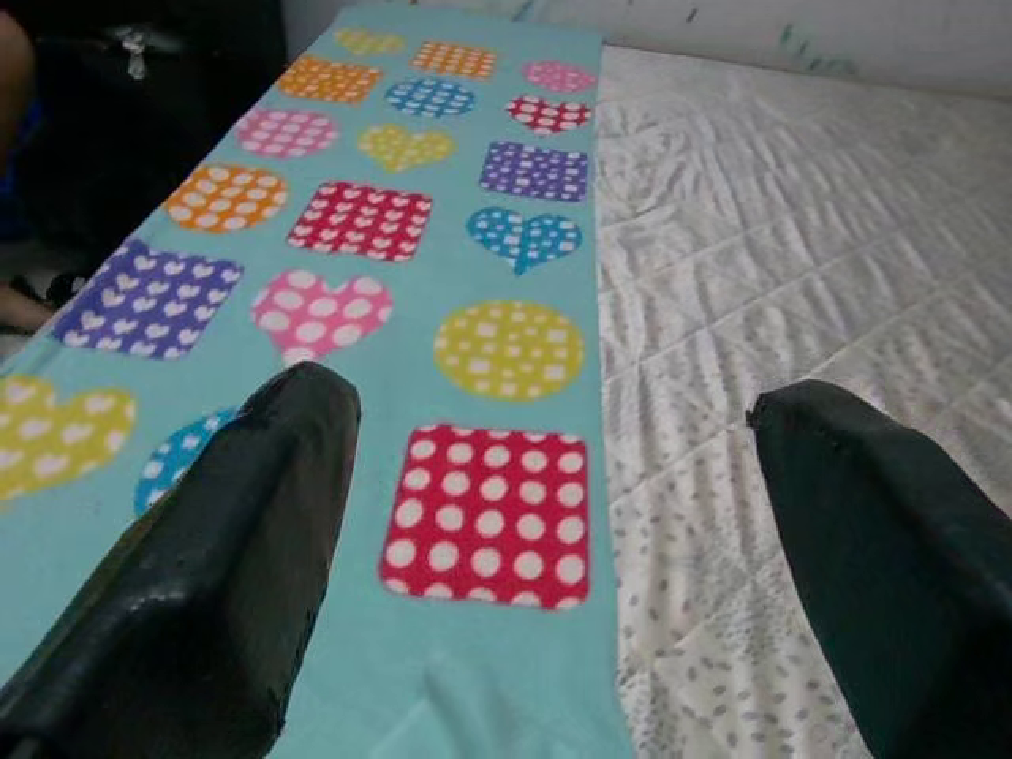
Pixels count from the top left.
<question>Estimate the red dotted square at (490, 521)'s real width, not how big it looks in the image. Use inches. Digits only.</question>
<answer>5</answer>
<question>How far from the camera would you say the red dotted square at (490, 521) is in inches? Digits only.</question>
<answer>17</answer>
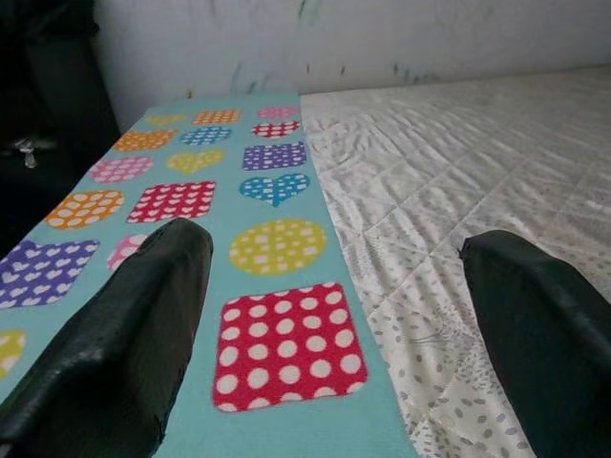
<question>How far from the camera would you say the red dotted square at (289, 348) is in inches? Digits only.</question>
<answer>14</answer>
